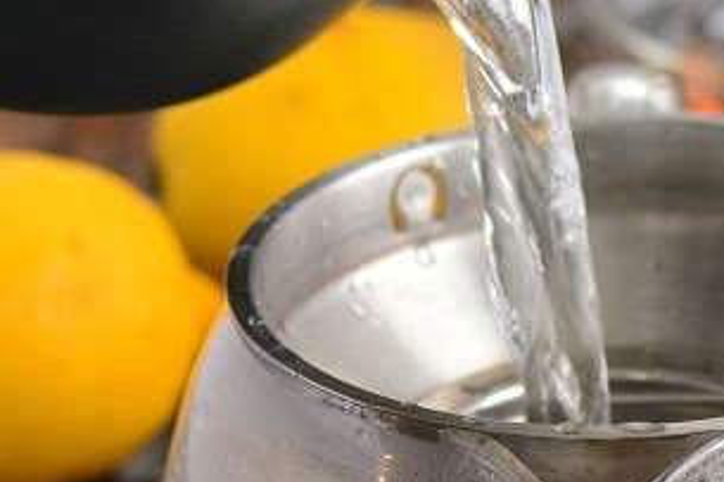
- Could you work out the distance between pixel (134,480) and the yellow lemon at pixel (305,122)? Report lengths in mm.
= 73
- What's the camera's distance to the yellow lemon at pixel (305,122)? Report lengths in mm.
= 818
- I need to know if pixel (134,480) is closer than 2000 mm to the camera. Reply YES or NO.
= YES
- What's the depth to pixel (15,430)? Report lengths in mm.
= 763
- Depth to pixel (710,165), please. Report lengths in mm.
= 677
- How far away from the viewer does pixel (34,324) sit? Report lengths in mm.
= 767
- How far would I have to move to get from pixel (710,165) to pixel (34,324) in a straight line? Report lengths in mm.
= 148
